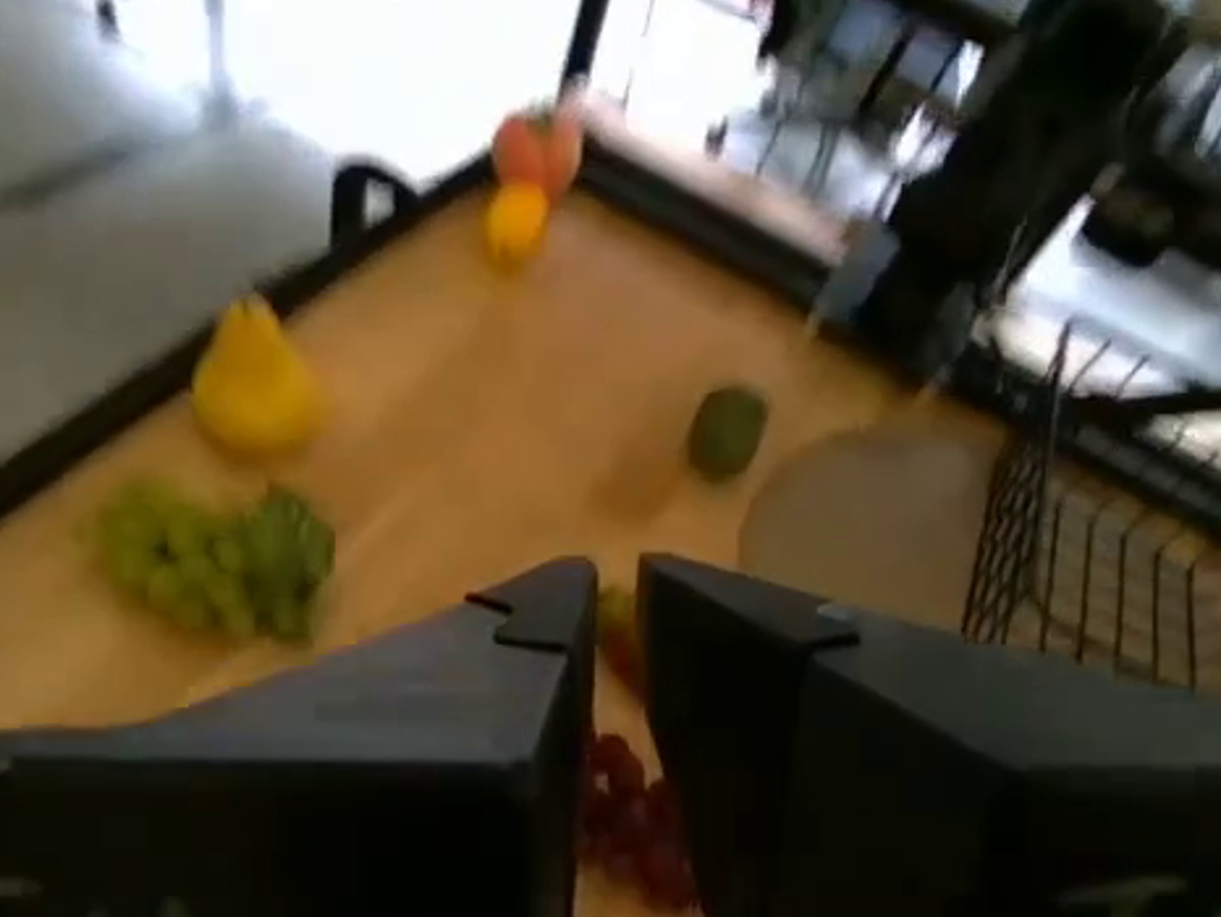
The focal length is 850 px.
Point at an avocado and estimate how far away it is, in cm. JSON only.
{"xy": [729, 420], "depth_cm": 56.5}
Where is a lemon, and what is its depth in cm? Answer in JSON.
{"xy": [514, 224], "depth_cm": 65.7}
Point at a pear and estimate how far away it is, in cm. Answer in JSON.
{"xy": [258, 407], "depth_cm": 48.0}
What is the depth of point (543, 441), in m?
0.57
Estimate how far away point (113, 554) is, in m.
0.43
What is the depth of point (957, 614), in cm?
55.5
